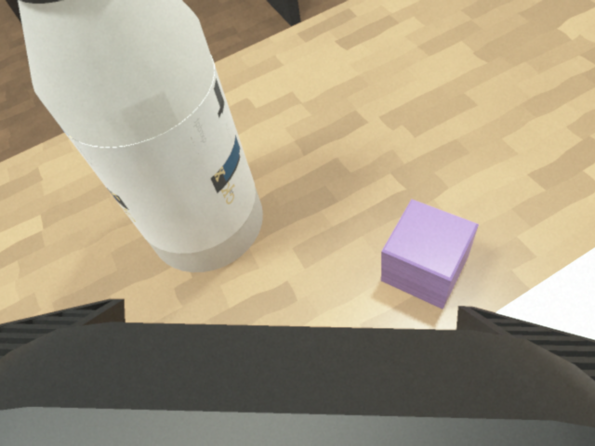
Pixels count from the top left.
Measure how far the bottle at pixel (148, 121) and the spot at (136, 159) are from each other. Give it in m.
roughly 0.013 m

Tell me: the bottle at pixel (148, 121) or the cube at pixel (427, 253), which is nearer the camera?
the bottle

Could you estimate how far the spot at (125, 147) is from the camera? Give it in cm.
roughly 12.5 cm

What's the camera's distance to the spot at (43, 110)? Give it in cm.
roughly 156.2 cm

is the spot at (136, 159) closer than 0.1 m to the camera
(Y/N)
N

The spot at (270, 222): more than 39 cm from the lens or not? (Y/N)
N

